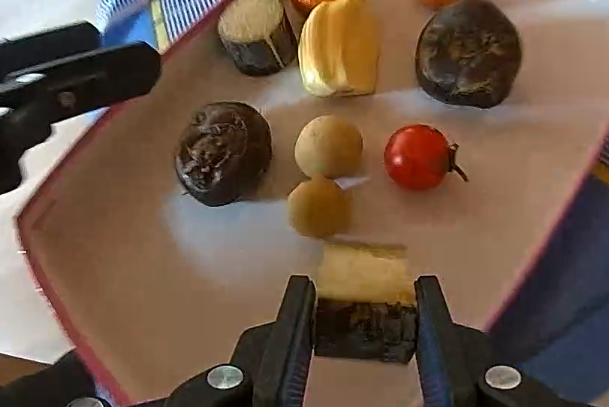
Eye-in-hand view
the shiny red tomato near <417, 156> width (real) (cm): 2.9
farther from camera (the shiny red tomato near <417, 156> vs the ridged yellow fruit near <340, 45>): ridged yellow fruit
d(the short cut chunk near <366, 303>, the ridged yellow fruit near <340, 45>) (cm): 12.5
